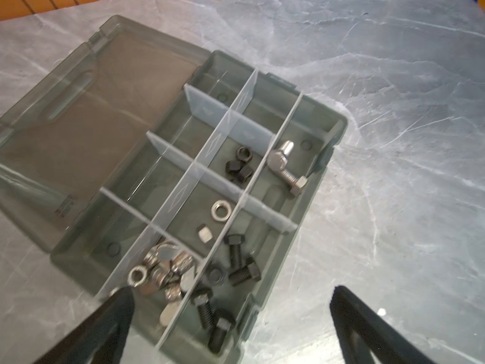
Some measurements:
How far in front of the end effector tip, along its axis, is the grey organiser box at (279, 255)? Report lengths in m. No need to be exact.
0.10 m

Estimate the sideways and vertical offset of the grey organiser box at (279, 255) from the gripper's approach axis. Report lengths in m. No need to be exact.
right by 0.05 m, down by 0.08 m

